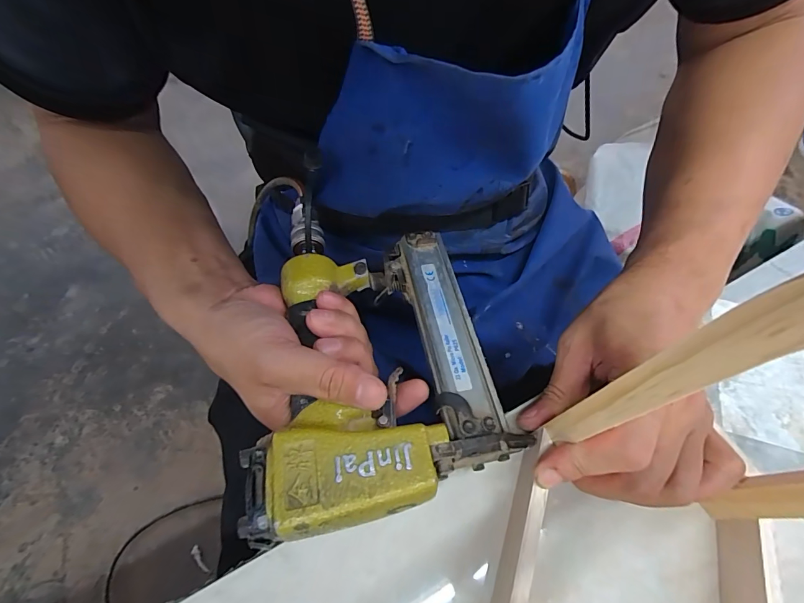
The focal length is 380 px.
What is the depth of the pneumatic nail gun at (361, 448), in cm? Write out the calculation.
Opposite edges: (300, 201), (300, 539)
Real size: about 21.9 cm
Size in pixels = 539 - 201 = 338 px
Distance = focal length * real size / size in pixels = 380 * 21.9 / 338 = 24.6 cm
